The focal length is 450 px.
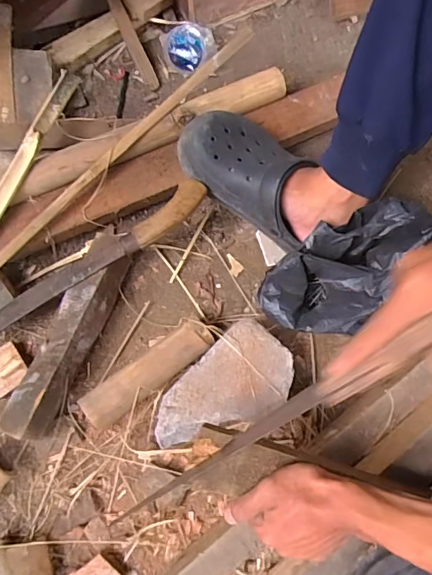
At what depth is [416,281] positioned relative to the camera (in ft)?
0.938

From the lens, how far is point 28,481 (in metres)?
0.573

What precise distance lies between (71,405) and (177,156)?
36.6cm

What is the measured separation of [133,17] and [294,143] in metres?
0.337

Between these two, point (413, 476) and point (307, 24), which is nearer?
point (413, 476)

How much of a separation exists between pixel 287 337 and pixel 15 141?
46.6cm

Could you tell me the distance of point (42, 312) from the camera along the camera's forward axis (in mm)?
627

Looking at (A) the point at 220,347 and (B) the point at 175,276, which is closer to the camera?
(A) the point at 220,347

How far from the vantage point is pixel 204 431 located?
1.365 feet

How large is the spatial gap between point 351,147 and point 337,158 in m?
0.028

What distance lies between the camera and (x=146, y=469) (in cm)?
56.4

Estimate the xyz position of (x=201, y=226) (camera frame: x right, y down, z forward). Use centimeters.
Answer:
(-2.1, -9.1, 67.1)

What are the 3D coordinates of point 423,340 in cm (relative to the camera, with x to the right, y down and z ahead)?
(13.6, 3.5, 29.7)

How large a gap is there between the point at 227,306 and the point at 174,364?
12.1 centimetres

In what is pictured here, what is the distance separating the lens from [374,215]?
1.759 feet

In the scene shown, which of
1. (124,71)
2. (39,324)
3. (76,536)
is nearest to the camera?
(76,536)

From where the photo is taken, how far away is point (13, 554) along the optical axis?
1.705ft

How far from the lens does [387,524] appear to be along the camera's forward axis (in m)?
0.345

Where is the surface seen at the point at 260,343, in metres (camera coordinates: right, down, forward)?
(0.055, 0.070, 0.557)

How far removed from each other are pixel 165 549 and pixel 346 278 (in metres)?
0.406

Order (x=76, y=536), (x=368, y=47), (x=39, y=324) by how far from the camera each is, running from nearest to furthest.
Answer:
(x=368, y=47), (x=76, y=536), (x=39, y=324)

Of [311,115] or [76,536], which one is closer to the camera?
[76,536]

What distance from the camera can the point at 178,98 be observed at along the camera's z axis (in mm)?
632
